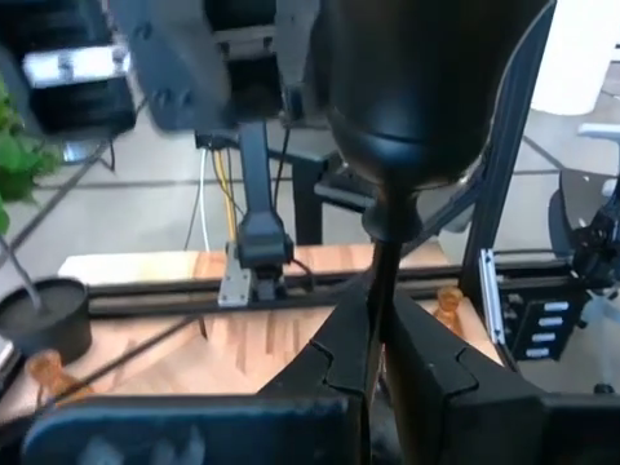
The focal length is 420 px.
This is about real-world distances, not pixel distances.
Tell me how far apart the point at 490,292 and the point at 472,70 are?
2.216 feet

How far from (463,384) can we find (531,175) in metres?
3.061

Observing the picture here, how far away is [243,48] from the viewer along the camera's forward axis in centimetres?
18.0

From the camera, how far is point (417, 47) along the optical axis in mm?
68

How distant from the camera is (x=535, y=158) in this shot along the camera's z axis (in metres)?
2.910

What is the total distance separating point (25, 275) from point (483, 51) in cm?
67.2

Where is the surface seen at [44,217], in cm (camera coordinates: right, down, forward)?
(-161.2, -9.0, 264.2)

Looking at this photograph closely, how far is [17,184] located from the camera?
46.6 cm

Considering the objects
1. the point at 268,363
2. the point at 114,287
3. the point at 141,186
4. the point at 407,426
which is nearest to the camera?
the point at 407,426

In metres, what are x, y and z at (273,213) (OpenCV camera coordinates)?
(-0.055, -0.028, 0.647)

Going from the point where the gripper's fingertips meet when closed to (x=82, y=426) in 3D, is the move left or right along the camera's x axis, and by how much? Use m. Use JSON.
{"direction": "left", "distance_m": 0.037}

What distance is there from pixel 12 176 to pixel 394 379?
0.505 metres

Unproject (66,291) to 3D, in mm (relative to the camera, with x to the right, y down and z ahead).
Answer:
(-371, 90, 661)

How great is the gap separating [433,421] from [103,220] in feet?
9.322

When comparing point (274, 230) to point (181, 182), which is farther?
point (181, 182)

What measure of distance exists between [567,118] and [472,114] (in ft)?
13.261

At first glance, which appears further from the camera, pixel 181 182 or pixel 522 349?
pixel 181 182

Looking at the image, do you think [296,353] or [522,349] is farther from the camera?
[522,349]

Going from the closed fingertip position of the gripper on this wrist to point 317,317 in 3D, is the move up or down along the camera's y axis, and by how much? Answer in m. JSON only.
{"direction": "down", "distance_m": 0.125}

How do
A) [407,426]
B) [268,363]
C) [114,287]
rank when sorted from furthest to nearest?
[114,287]
[268,363]
[407,426]

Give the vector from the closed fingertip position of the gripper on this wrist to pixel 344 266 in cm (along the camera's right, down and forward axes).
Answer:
(5.1, 4.8, 71.5)

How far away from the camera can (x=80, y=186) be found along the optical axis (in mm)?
2984

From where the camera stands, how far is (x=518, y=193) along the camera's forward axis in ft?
8.268

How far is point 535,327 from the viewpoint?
2.537 ft

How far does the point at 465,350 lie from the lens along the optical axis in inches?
2.77

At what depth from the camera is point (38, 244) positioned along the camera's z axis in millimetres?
2407

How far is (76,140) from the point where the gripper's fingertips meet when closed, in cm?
15.6
